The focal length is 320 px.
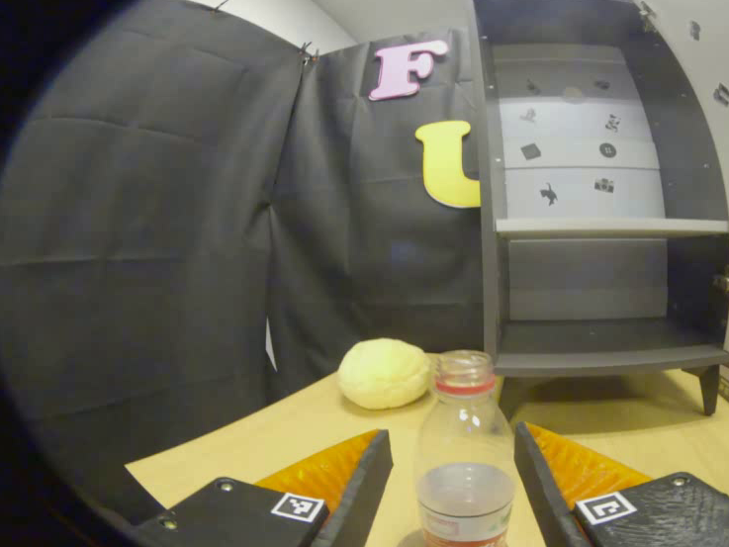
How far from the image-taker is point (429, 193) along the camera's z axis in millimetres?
179

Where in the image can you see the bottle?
(465, 463)

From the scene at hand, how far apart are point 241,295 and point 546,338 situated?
18.1cm

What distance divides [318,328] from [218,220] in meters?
0.11

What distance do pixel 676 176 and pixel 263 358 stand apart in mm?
272

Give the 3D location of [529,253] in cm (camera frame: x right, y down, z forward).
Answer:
(7.7, -1.1, 13.4)

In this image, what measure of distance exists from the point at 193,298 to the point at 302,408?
10.6 centimetres

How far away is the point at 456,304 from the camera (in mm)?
176

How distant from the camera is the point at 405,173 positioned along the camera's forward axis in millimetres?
187

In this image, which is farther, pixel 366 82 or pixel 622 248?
pixel 366 82

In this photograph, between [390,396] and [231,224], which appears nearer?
[390,396]

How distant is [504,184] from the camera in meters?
0.13

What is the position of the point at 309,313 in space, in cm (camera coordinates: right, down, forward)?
(-3.9, 3.0, 21.7)

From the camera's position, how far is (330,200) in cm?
20.5

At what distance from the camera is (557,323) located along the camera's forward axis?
12.4 centimetres

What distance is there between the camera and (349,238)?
0.20 metres

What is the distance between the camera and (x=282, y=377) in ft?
0.74
